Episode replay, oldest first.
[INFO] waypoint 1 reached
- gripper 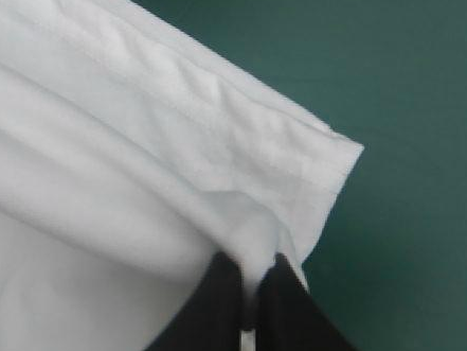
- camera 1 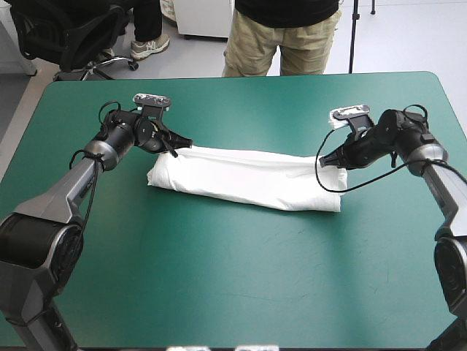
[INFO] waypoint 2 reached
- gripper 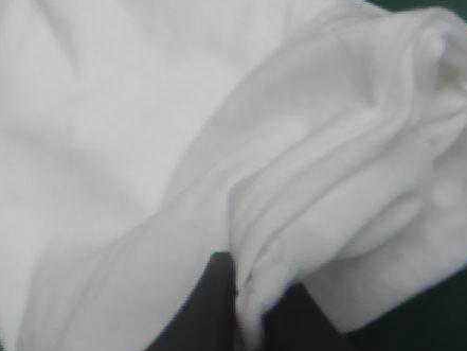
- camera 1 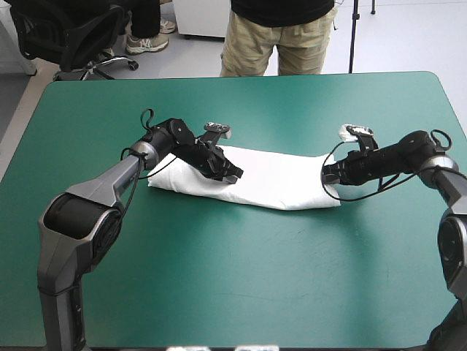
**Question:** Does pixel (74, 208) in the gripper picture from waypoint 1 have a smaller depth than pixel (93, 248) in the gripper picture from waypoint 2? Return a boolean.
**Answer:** True

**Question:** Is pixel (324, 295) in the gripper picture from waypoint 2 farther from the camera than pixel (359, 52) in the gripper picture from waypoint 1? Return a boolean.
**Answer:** False

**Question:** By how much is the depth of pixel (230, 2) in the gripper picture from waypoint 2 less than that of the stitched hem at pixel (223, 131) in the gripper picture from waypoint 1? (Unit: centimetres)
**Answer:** 2.5

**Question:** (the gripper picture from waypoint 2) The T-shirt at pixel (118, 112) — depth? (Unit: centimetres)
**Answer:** 17.8

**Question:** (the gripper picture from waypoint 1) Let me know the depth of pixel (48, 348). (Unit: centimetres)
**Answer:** 16.4

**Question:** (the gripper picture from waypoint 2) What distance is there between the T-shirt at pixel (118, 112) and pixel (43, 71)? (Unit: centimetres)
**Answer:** 3.8

